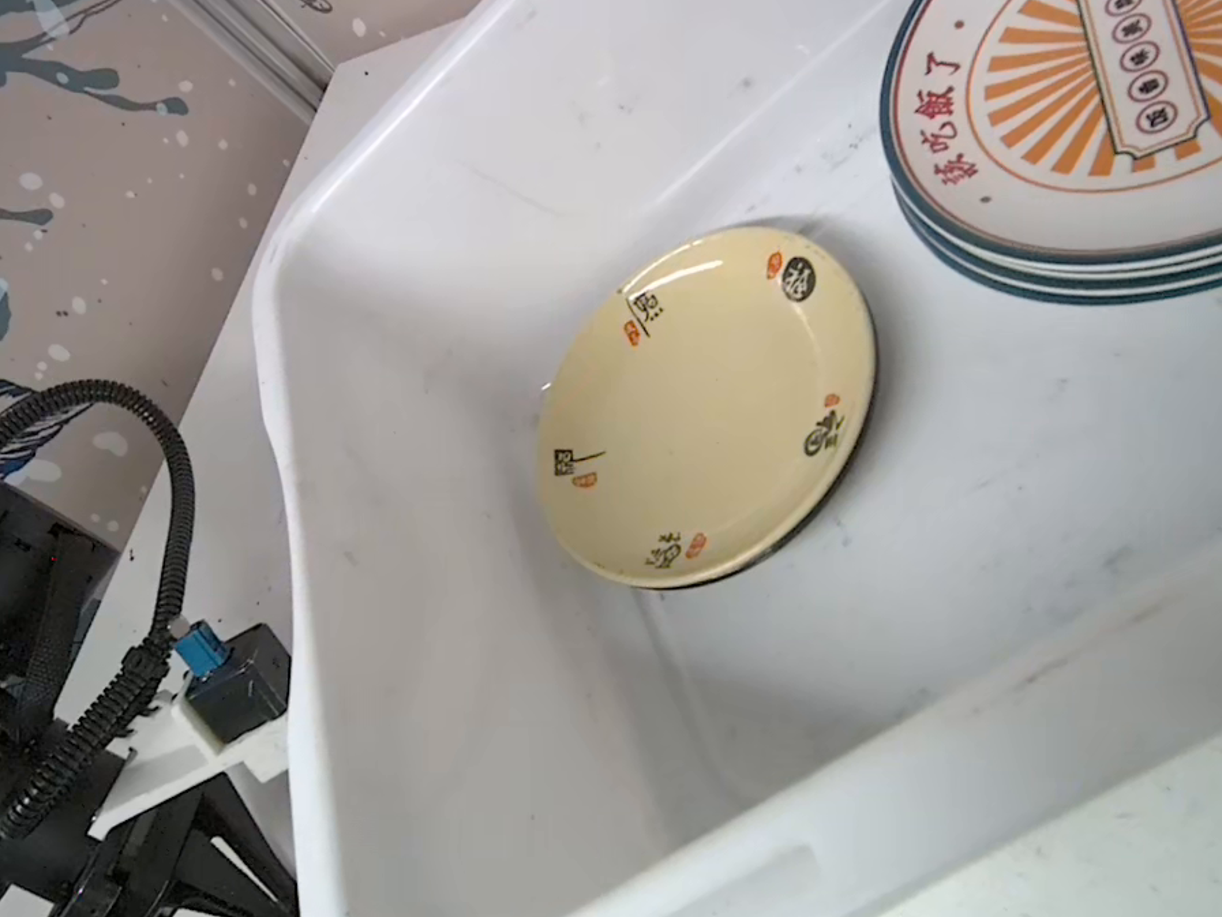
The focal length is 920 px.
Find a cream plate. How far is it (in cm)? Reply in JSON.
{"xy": [705, 404], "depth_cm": 38.6}
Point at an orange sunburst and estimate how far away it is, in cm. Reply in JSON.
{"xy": [1213, 4], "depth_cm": 29.9}
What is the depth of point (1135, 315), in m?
0.30
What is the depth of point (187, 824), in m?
0.38
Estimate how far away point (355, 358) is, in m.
0.38
